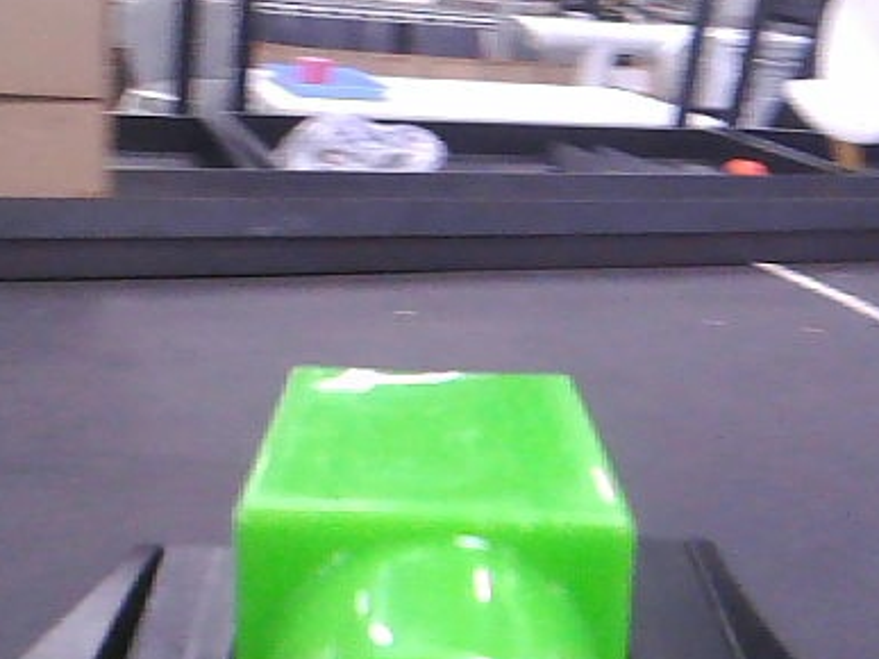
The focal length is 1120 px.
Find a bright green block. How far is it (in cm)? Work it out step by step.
Location: (437, 535)
Edges: (238, 630), (627, 633)
Apparent size = sqrt((627 - 238)^2 + (633 - 630)^2) = 389 px
Physical size: about 3.5 cm
Distance = focal length * physical size / apparent size = 1120 * 3.5 / 389 = 10.1 cm
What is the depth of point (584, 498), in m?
0.103
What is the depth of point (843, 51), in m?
1.934
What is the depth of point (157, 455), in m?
0.699
